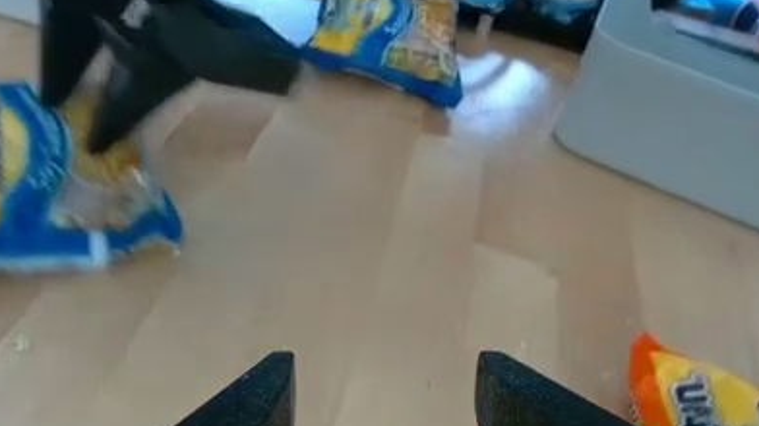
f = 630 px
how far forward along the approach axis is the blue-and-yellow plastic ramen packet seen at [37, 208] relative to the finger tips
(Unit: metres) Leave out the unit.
0.165
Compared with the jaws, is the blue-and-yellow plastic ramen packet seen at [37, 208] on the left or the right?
left
